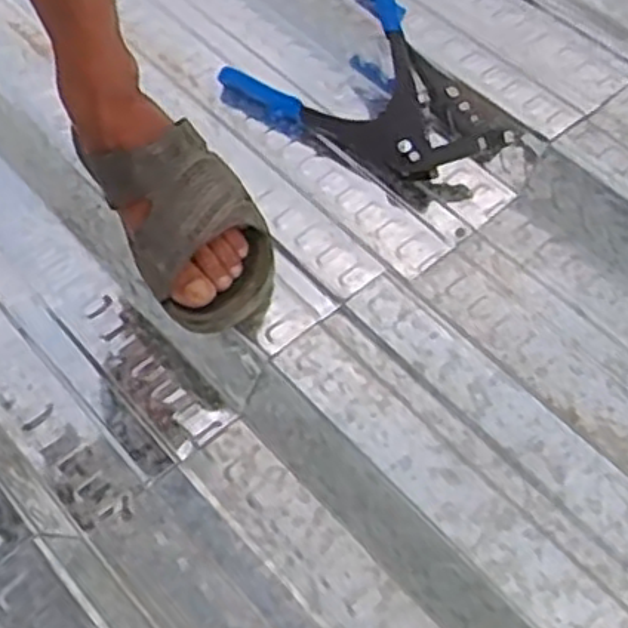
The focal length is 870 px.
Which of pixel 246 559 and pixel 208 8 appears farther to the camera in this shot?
pixel 208 8

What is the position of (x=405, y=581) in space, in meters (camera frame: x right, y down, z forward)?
(0.063, 0.186, 0.612)

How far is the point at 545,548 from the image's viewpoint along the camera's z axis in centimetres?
58.2

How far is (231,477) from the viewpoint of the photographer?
656 mm

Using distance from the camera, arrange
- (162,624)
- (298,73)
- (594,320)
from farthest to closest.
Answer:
(298,73)
(594,320)
(162,624)

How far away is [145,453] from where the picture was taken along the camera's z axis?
0.664 metres

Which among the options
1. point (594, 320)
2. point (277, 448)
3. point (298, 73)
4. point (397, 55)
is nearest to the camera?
point (277, 448)

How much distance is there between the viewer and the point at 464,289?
0.755 meters

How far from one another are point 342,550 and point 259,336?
0.168 metres

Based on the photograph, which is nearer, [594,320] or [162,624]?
[162,624]

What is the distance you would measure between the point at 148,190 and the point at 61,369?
16.5 centimetres

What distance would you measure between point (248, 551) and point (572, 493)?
0.231 metres

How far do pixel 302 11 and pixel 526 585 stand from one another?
2.099 ft

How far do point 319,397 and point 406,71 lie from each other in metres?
0.370

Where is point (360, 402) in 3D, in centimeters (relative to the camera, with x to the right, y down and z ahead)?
(3.4, 6.4, 63.8)

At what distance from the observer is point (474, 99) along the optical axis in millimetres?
828

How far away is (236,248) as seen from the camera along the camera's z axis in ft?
2.228

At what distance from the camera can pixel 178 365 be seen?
706 millimetres

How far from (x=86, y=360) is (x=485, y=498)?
13.05 inches

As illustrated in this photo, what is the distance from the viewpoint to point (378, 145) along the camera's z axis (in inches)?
32.92

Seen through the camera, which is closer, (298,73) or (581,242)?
(581,242)

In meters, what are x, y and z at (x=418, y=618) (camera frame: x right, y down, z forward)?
(0.072, 0.210, 0.607)

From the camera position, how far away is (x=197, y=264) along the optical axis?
660 mm
